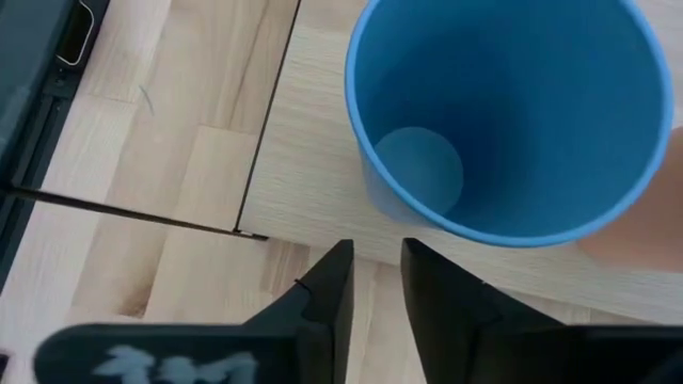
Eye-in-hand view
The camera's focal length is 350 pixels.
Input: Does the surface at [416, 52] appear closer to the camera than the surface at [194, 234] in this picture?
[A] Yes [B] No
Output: [A] Yes
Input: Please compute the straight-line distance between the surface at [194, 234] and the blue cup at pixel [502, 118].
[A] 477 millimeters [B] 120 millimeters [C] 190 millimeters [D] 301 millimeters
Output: [C] 190 millimeters
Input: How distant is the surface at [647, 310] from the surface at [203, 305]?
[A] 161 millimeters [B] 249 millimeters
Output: [B] 249 millimeters
